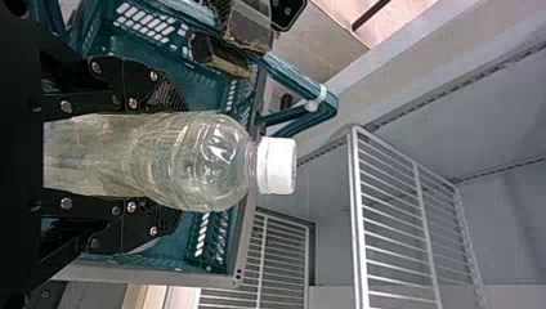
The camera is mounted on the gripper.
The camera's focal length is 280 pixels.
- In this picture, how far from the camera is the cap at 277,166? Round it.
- 5 in
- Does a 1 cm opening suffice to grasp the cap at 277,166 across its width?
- no
